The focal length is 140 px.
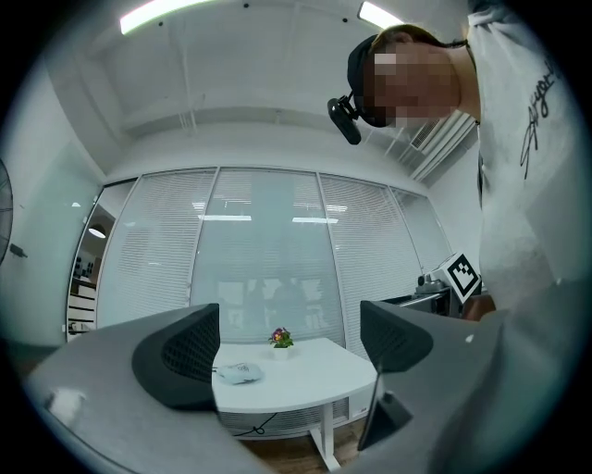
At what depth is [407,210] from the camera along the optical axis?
1.598 metres

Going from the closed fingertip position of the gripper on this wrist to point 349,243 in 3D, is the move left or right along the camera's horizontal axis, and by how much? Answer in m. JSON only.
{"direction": "right", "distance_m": 0.452}

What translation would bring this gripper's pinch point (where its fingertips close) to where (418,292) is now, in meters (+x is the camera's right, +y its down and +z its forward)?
(0.215, 0.053, 0.088)

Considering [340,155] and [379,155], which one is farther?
[379,155]

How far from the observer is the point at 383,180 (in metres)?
1.765

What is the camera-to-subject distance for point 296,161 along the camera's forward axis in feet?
5.084

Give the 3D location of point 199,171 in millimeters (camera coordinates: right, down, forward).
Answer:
(-1076, -690, 1270)

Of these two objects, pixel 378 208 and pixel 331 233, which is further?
pixel 378 208

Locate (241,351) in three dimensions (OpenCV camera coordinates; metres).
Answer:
(-0.302, 0.637, 0.598)

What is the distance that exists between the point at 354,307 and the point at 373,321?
1.090 metres

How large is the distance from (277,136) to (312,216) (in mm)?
1391

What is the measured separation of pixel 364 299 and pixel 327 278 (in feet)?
1.178

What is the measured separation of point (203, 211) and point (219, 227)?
22.8 cm

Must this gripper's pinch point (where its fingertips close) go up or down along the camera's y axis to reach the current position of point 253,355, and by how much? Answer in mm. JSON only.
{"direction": "down", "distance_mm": 560}

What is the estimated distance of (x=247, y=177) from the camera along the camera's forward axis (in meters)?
1.321

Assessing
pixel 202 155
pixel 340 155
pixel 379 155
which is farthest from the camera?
pixel 379 155

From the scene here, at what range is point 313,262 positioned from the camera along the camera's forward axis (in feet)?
3.467

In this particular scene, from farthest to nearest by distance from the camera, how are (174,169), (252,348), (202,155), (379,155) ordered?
(379,155) → (202,155) → (174,169) → (252,348)

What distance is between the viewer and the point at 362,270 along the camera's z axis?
109.9 centimetres

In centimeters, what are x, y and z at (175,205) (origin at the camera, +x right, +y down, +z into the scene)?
(-114.4, -26.8, 104.7)

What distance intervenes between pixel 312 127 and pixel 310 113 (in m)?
0.265

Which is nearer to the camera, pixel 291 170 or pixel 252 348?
pixel 252 348

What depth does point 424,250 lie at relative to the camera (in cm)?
135.7

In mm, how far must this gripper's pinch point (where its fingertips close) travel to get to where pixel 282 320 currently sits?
903

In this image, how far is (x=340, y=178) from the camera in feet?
5.163

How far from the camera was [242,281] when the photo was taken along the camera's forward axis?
902 millimetres

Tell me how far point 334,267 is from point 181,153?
221.1 centimetres
